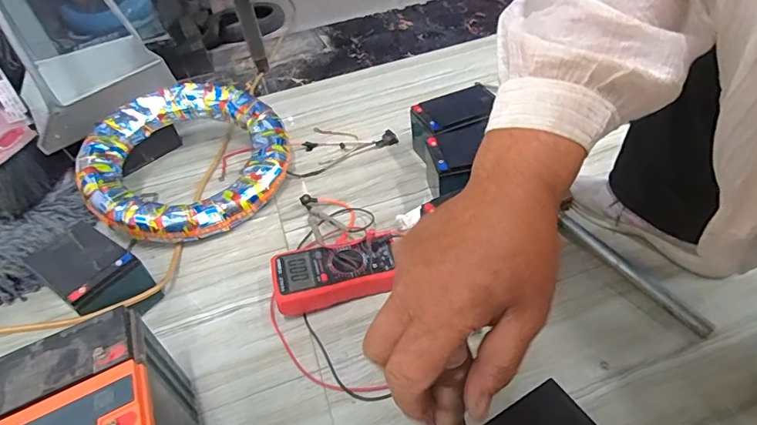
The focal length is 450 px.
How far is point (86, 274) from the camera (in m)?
0.65
